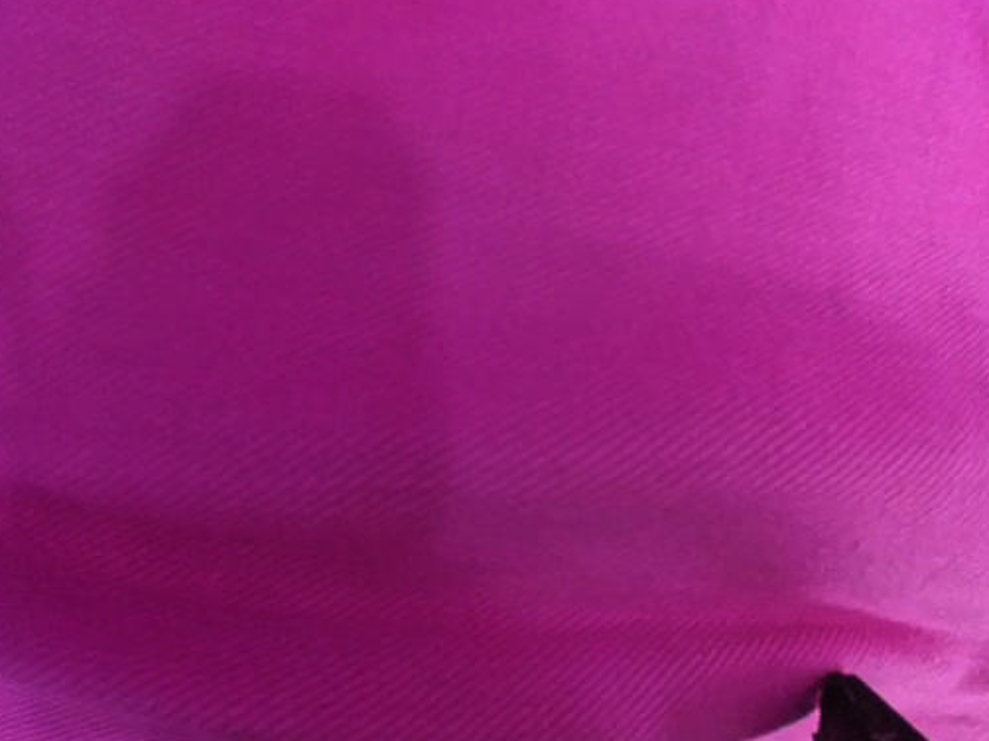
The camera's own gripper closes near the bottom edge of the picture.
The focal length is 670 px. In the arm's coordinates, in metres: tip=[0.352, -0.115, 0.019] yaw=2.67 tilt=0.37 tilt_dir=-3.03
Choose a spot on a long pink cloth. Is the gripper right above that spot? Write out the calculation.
Long pink cloth: at (542, 337)
Spot straight below the gripper: (597, 713)
Offset right in the picture ≈ -0.005 m
Offset up in the picture ≈ 0.057 m
Picture right, in the arm's axes = (cos(yaw), sin(yaw)) = (cos(2.67), sin(2.67)) = (-0.891, 0.454)
Picture up, in the arm's axes = (-sin(yaw), cos(yaw)) = (-0.454, -0.891)
Move = offset right * picture right + offset up * picture up = -0.005 * (-0.891, 0.454) + 0.057 * (-0.454, -0.891) = (-0.021, -0.053) m
Goal = tip + move = (0.352, -0.115) + (-0.021, -0.053) = (0.331, -0.168) m
Length of the move = sqrt((-0.021)^2 + (-0.053)^2) = 0.057 m
Lined up (within 0.02 m)? 0.057 >= 0.02, so no
